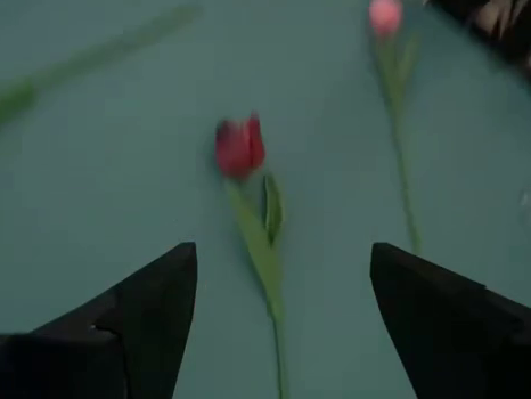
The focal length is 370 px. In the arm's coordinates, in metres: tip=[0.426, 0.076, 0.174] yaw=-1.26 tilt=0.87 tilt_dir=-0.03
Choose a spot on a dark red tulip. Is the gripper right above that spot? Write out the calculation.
Dark red tulip: pixel (239, 141)
Going straight down, the gripper lands at: (180, 326)
Error right in the picture ≈ 0.026 m
Error up in the picture ≈ 0.128 m
Picture right, in the arm's axes = (cos(yaw), sin(yaw)) = (cos(-1.26), sin(-1.26)) = (0.306, -0.952)
Picture up, in the arm's axes = (-sin(yaw), cos(yaw)) = (0.952, 0.306)
Move = error right × picture right + error up × picture up = 0.026 × (0.306, -0.952) + 0.128 × (0.952, 0.306) = (0.130, 0.014) m
Target = tip + move = (0.426, 0.076) + (0.130, 0.014) = (0.556, 0.090) m
Distance to move = √(0.130² + 0.014²) = 0.131 m
Lined up (within 0.02 m)? 0.131 ≥ 0.02, so no
